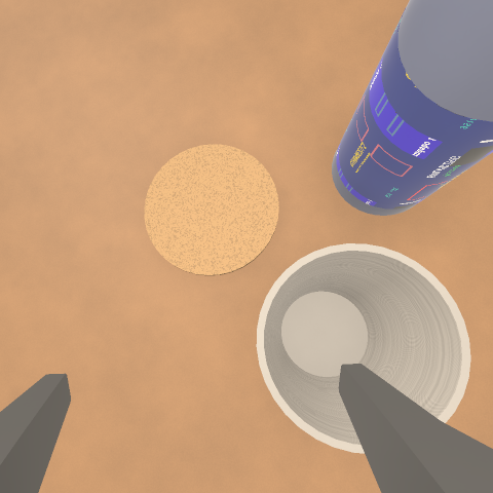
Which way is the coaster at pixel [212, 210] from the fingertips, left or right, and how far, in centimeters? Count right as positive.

+0.7

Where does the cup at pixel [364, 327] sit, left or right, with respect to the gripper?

right

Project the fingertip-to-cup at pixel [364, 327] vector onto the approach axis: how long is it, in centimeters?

8.7

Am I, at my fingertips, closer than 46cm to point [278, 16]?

Yep.

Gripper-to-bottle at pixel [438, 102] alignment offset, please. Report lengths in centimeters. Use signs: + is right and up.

+7.8, +8.8

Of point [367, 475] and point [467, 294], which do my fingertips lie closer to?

point [367, 475]

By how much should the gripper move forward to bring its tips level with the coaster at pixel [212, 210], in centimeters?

13.6

